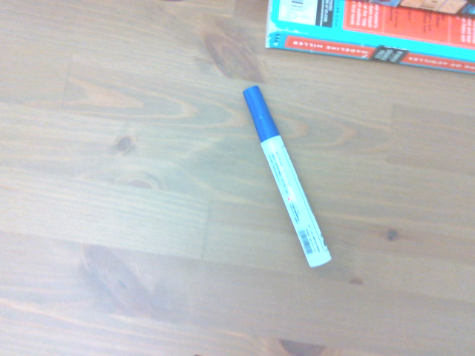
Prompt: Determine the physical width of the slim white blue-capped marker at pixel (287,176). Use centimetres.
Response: 1.5 cm

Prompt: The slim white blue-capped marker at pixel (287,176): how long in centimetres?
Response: 13.7 cm

